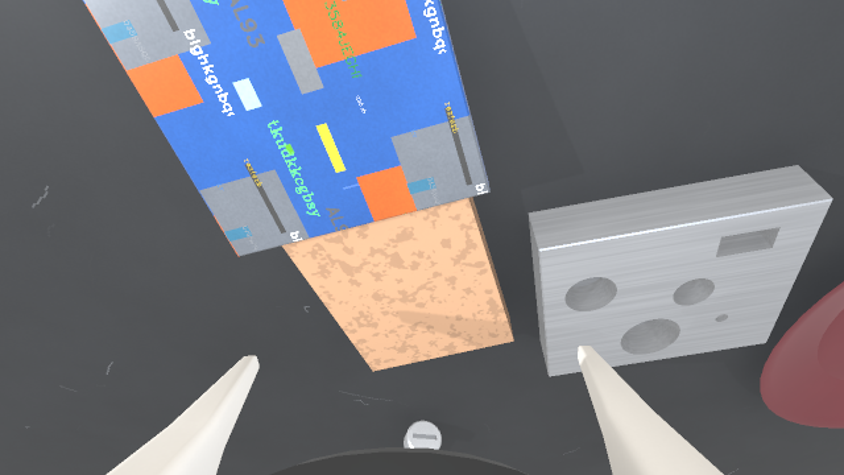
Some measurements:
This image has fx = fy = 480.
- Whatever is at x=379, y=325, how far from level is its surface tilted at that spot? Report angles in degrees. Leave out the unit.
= 0
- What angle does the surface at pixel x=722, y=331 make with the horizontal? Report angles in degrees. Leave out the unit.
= 0
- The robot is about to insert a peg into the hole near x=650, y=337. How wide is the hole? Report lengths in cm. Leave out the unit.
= 2.3
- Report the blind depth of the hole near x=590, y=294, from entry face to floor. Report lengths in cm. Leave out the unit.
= 1.2
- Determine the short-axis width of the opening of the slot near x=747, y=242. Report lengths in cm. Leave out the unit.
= 0.9
